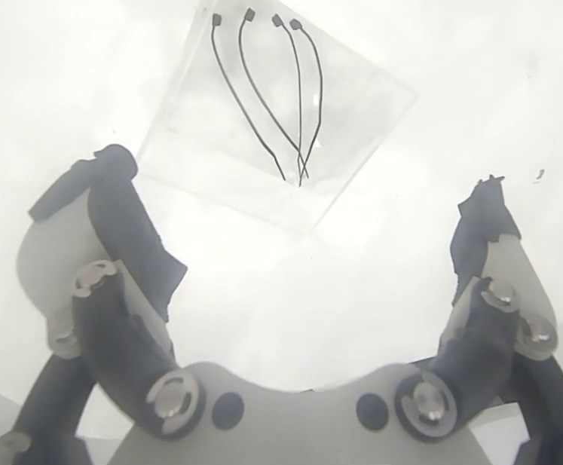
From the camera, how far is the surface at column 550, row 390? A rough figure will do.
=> 3 in
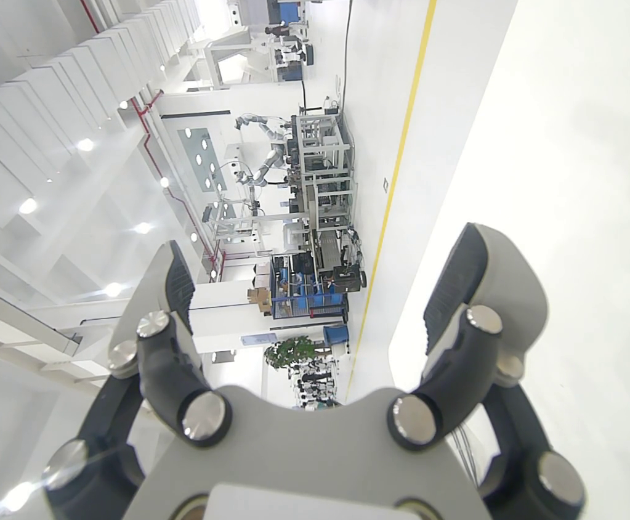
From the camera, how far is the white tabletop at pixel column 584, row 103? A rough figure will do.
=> 8 in
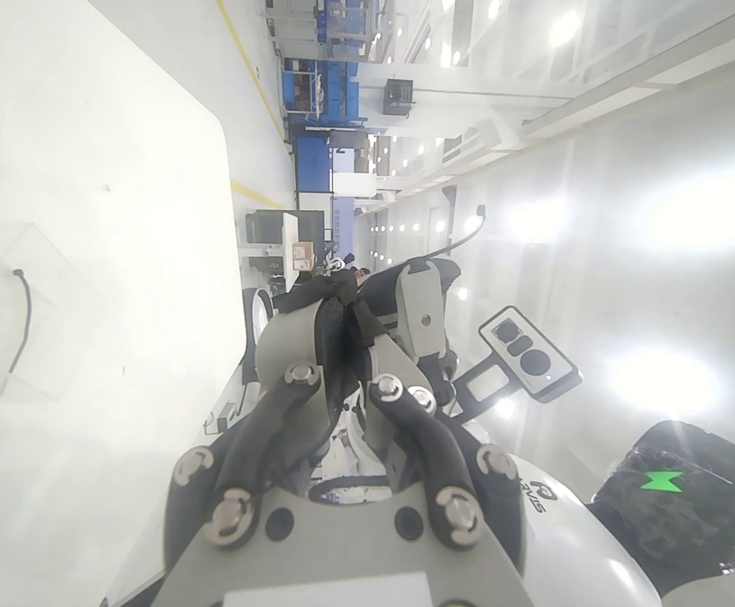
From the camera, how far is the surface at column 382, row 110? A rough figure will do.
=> 209 in
